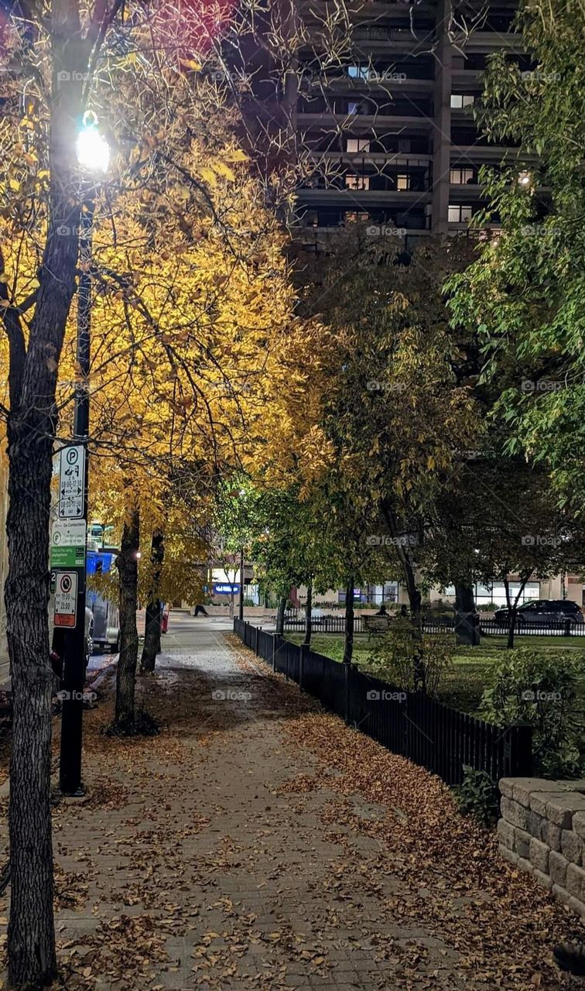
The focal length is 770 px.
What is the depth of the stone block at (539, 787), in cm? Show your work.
Opposite edges: (513, 793), (561, 791)
True size: about 37.7 cm
Size in the image = sqrt((561 - 513)^2 + (793 - 791)^2) = 48 px
Distance from the camera = focal length * true size / size in the image = 770 * 37.7 / 48 = 604.8 cm
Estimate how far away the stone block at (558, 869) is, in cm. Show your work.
Opposite edges: (559, 853), (555, 884)
True size: about 22.1 cm
Size in the image = sqrt((559 - 555)^2 + (884 - 853)^2) = 31 px
Distance from the camera = focal length * true size / size in the image = 770 * 22.1 / 31 = 548.9 cm
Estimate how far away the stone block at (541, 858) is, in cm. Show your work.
Opposite edges: (544, 843), (544, 884)
True size: about 30.6 cm
Size in the image = 884 - 843 = 41 px
Distance from the camera = focal length * true size / size in the image = 770 * 30.6 / 41 = 574.7 cm
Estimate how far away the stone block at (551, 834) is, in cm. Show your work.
Opposite edges: (542, 821), (561, 853)
True size: about 26.6 cm
Size in the image = sqrt((561 - 542)^2 + (853 - 821)^2) = 37 px
Distance from the camera = focal length * true size / size in the image = 770 * 26.6 / 37 = 553.6 cm
